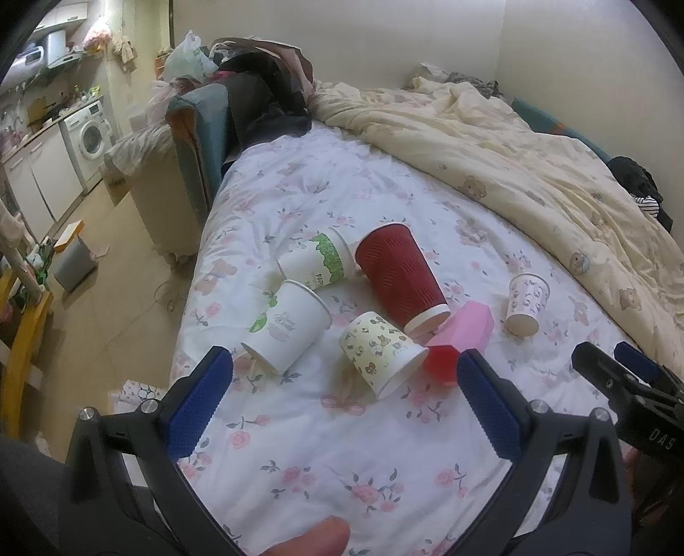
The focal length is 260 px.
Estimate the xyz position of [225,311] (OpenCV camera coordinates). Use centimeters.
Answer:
(-13.8, 4.2, 28.3)

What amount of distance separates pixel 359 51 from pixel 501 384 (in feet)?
5.39

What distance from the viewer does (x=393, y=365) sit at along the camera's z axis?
0.21 m

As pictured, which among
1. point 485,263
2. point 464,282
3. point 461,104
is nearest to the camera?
point 464,282

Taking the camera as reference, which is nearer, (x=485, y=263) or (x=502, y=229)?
(x=485, y=263)

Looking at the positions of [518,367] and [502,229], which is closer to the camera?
[518,367]

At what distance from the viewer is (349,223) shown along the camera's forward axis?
0.44m

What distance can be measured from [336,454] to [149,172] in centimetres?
82.0

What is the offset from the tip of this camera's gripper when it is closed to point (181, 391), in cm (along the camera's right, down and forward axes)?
(-5.6, 0.6, -5.8)

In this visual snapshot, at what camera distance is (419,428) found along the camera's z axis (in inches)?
9.07

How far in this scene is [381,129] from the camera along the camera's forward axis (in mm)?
644

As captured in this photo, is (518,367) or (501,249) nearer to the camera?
(518,367)

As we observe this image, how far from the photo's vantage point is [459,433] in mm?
225

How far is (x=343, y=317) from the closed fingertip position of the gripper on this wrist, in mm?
190

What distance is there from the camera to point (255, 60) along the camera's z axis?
74.8cm

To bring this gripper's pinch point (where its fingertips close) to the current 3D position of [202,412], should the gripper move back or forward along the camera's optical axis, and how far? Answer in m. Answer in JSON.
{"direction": "back", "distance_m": 0.054}

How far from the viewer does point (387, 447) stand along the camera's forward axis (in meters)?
0.21

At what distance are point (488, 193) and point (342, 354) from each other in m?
0.46

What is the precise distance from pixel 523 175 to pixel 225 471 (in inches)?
30.96

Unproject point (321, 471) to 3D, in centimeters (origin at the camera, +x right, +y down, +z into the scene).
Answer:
(-2.0, 18.1, 19.3)

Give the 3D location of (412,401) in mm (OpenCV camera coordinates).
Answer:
(74, 136, 253)

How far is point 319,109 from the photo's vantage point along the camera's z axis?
81.6cm

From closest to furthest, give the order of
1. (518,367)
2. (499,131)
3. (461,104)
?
(518,367), (499,131), (461,104)

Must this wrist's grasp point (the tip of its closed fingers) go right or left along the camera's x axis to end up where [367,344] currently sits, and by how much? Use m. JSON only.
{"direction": "right", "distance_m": 0.022}

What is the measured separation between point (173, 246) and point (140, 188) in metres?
0.29

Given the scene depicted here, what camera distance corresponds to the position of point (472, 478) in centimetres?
18.4

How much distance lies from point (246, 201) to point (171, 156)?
0.37m
